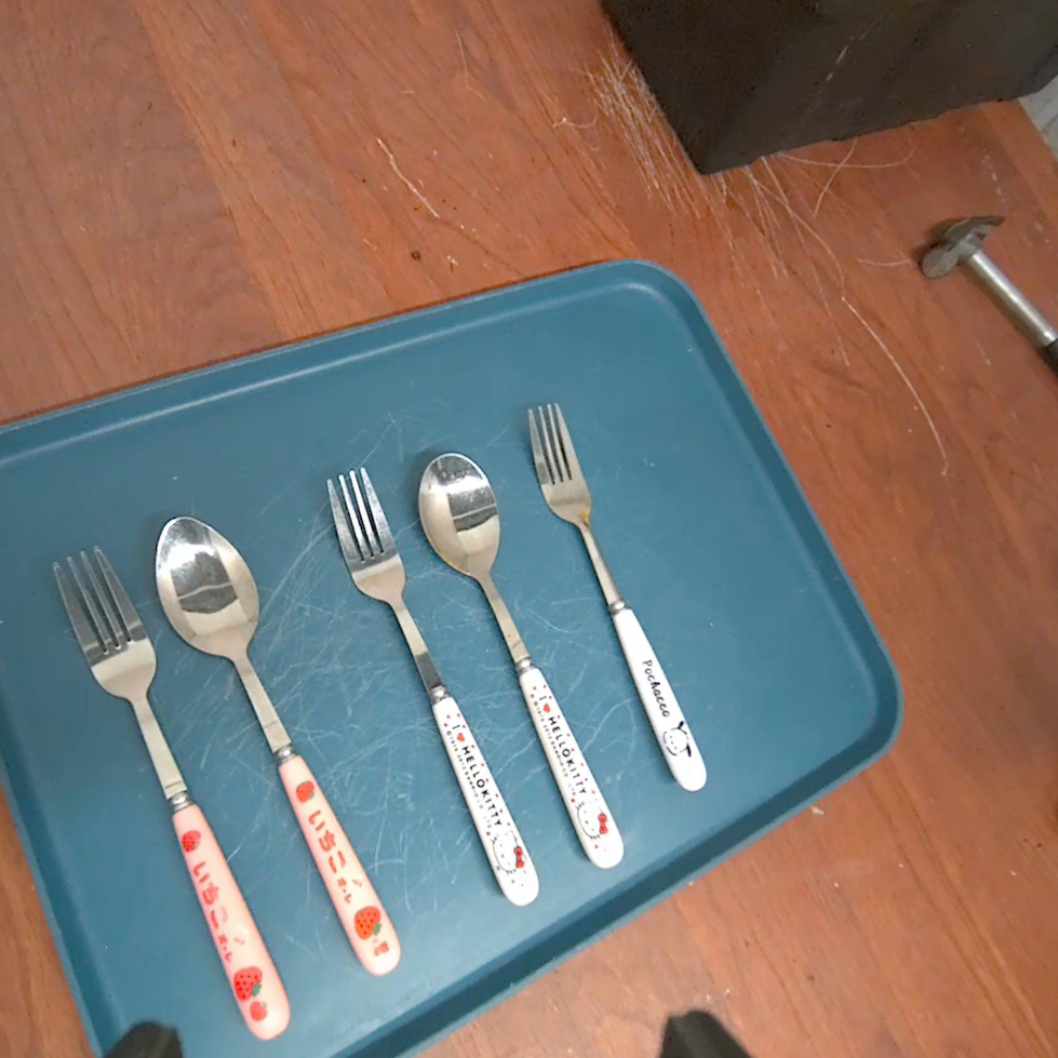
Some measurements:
If you push the blue tray at (224, 443) toward the centre of the photo, on which side of it are you, right or left? Return JSON.
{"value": "left"}

After a quarter turn to the right, which edge would the blue tray at (224, 443) be closer to, the top or bottom? Return JSON.
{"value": "top"}

